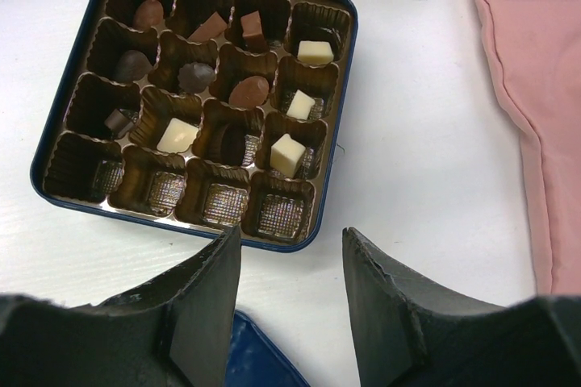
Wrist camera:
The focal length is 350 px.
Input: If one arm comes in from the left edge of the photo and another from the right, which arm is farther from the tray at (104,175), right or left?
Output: Right
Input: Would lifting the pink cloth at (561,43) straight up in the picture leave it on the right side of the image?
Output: Yes
